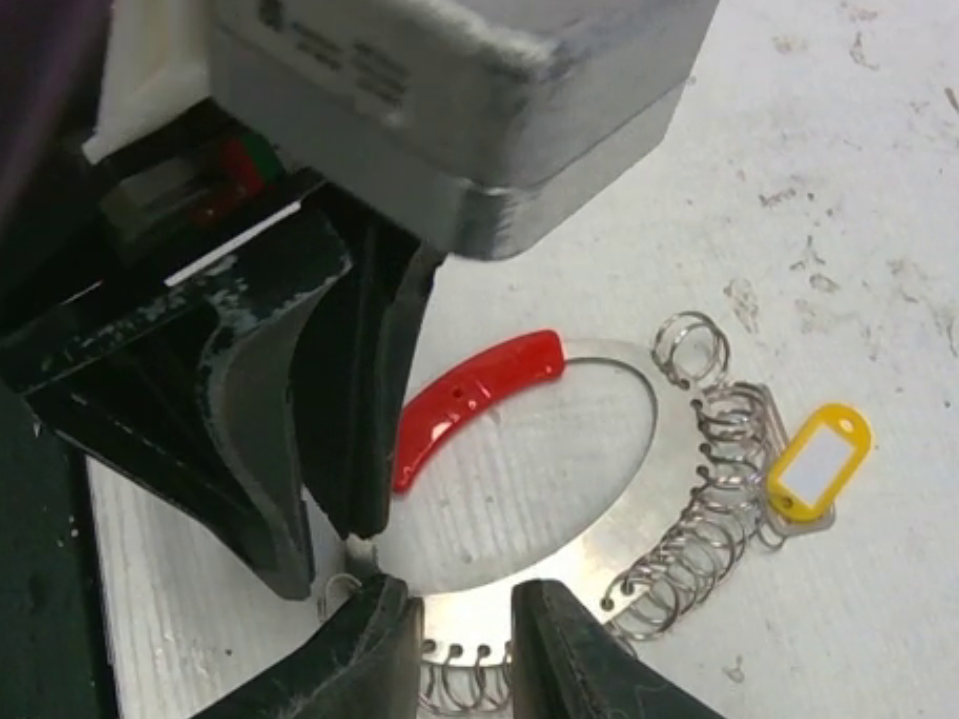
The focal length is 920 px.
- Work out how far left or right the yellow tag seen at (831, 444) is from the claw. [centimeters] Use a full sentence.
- Seen from the wrist camera, the yellow tag seen at (831, 444) is offset from the fingertips by 12.0 centimeters to the right.
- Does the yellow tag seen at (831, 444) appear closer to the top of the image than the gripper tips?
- Yes.
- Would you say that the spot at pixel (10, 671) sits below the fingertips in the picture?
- Yes.
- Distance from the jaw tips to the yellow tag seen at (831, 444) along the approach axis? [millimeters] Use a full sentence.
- Only counting the approach direction, the yellow tag seen at (831, 444) is forward of the fingertip plane by 124 millimeters.
